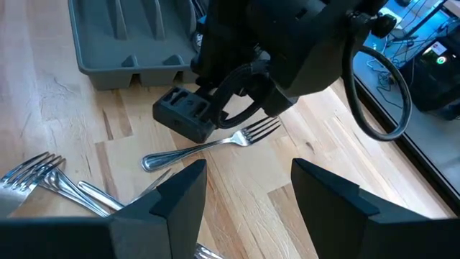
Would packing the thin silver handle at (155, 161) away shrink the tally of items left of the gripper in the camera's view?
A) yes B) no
A) yes

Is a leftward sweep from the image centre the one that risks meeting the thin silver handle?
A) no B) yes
B) yes

